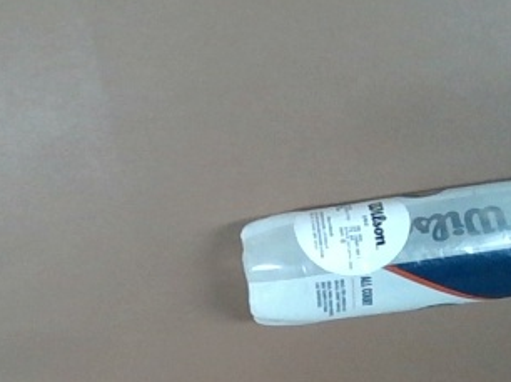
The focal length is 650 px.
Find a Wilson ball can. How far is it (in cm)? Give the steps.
Location: (428, 251)
Opposite edges: (421, 193), (435, 306)
Apparent size = √((435 - 421)² + (306 - 193)²) = 114 px
True size ≈ 7.1 cm
Distance = focal length · true size / apparent size = 650 · 7.1 / 114 = 40.5 cm
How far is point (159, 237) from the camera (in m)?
0.48
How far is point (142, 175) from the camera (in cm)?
46.7
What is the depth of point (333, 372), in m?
0.49
